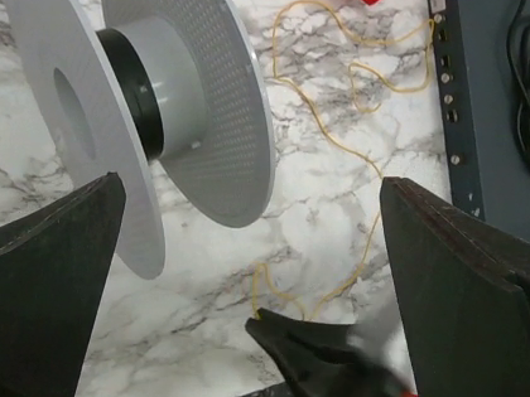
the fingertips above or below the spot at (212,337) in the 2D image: Above.
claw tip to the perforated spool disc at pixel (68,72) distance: 0.14 metres.
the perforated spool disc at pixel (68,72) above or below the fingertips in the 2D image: Above.
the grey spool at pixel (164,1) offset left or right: Left 0.05 metres.
